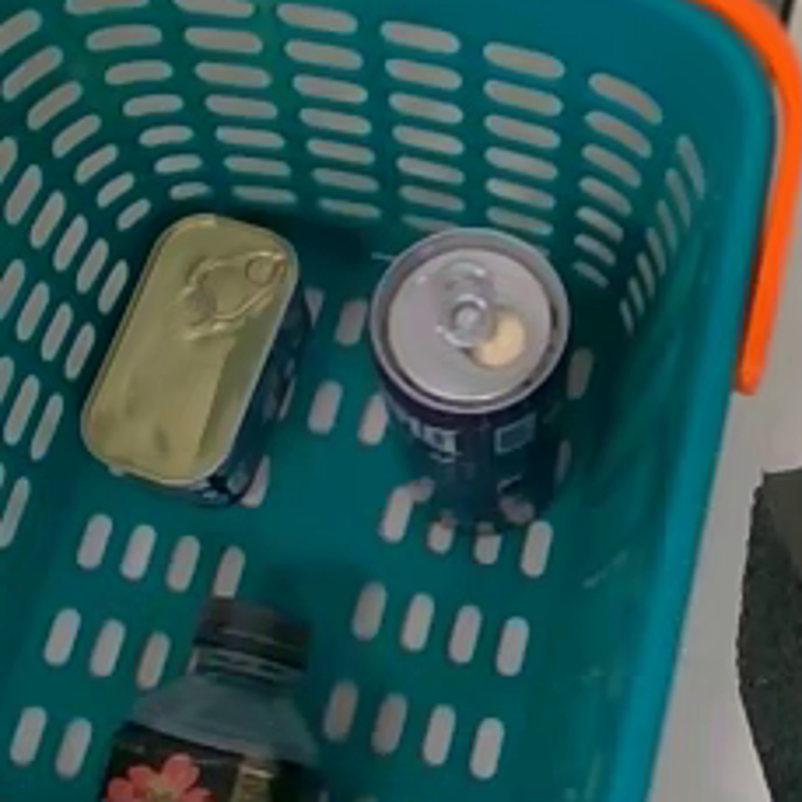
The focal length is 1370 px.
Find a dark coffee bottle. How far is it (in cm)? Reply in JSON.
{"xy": [211, 765], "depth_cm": 42.6}
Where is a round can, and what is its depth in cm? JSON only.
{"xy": [467, 309], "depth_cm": 38.1}
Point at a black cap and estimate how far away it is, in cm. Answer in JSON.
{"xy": [236, 625], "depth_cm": 45.3}
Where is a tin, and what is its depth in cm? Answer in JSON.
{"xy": [187, 397], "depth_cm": 48.8}
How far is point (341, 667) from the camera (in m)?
0.502
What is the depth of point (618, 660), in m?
0.323
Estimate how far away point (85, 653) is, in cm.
51.0
